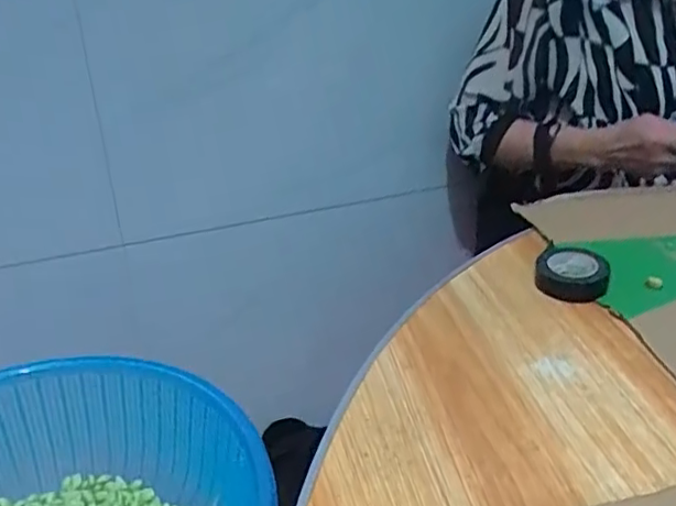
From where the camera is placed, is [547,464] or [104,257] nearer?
[547,464]

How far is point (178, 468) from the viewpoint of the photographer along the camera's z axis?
0.692m

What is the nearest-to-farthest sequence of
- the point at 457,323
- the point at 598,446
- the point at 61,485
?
the point at 598,446 < the point at 457,323 < the point at 61,485

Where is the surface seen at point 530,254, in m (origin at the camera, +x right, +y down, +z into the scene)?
(0.183, 0.002, 0.628)

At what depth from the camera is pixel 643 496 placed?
0.374 metres

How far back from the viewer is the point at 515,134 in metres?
0.947

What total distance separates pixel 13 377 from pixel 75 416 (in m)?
0.073

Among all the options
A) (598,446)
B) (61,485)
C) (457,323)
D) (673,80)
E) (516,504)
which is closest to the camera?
(516,504)

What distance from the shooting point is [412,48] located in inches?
48.14

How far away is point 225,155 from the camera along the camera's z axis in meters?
0.916

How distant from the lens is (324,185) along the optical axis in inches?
41.93

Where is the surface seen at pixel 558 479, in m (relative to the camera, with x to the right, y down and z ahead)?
(0.133, 0.136, 0.396)

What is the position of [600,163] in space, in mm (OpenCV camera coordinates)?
(364, -125, 913)

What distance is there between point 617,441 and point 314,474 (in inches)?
7.74

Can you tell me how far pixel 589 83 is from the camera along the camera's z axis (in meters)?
0.935

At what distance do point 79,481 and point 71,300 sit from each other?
39.1 cm

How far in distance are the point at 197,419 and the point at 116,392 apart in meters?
0.090

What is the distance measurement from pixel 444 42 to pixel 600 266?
0.775 metres

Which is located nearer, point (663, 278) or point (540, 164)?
point (663, 278)

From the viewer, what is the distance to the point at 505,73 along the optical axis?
93.8 cm

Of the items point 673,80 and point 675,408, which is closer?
point 675,408

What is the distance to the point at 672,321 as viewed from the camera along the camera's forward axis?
53.0 cm

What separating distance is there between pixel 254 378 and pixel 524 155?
610 millimetres
